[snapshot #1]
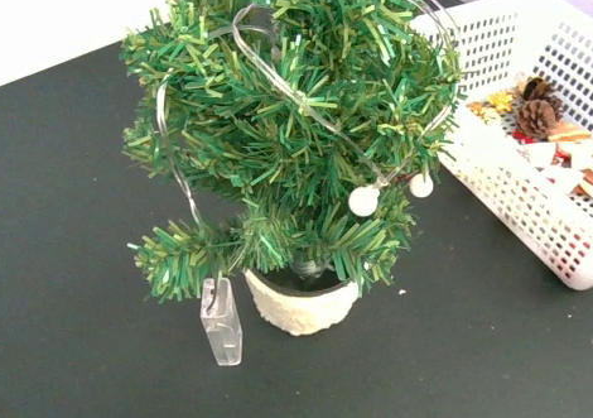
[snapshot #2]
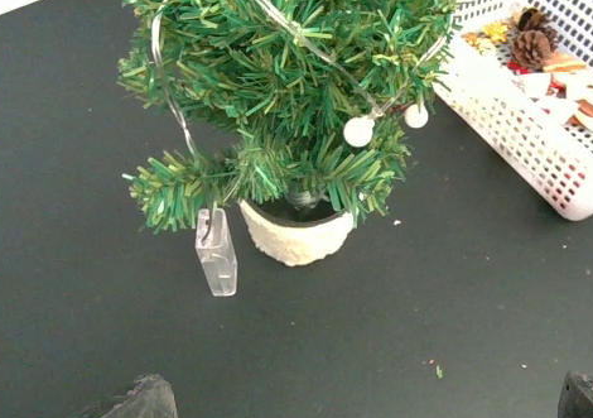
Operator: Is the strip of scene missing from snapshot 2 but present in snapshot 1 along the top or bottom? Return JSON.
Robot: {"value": "top"}
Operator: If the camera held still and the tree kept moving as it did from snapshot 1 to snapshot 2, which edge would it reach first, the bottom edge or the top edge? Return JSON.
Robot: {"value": "the top edge"}
